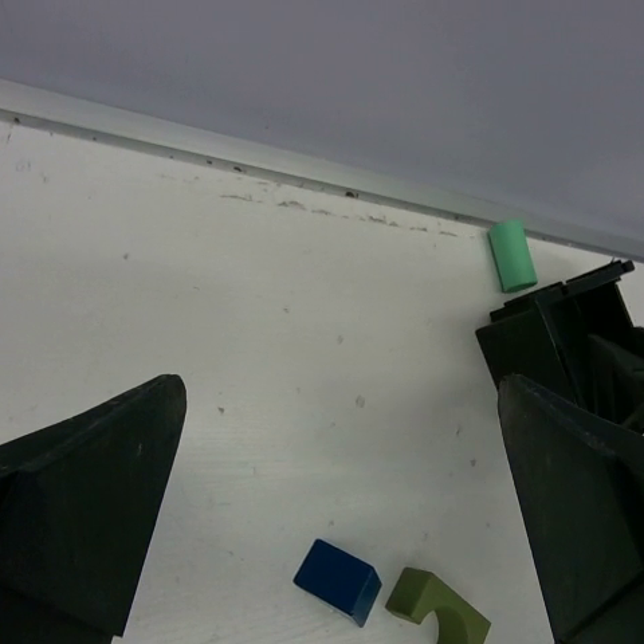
For a time-of-flight sensor at the lens, would the green cylinder at 507,238 or the blue block at 332,573 return its echo later? Answer the blue block at 332,573 or the green cylinder at 507,238.

the green cylinder

Starting at the green cylinder at 507,238 in the picture, which horizontal direction leads away from the blue block at 332,573, right or left?

right

Is it wrong to say the blue block at 332,573 isn't to the left of the green cylinder at 507,238?

yes

If depth is the z coordinate along the optical axis, pointing away from the lens, is the depth of the blue block at 332,573 higher than that of the green cylinder at 507,238?

no

